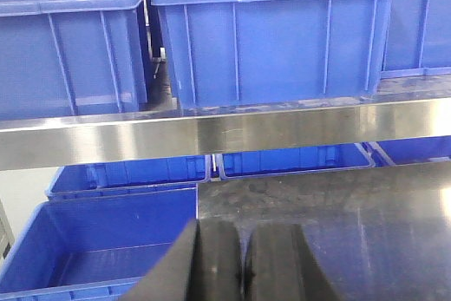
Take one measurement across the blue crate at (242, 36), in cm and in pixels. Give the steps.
Actual size ≈ 32.1 cm
Edge pixels: (164, 40), (386, 29)
Size in pixels = √((386 - 164)² + (40 - 29)²) = 222 px
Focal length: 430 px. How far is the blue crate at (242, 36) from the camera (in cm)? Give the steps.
Depth = focal length × actual size / size in pixels = 430 × 32.1 / 222 = 62.2 cm
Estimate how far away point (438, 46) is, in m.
0.744
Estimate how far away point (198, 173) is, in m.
1.468
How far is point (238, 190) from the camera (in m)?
0.603
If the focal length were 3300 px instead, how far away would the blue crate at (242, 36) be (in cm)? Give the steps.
Depth = focal length × actual size / size in pixels = 3300 × 32.1 / 222 = 477.2 cm
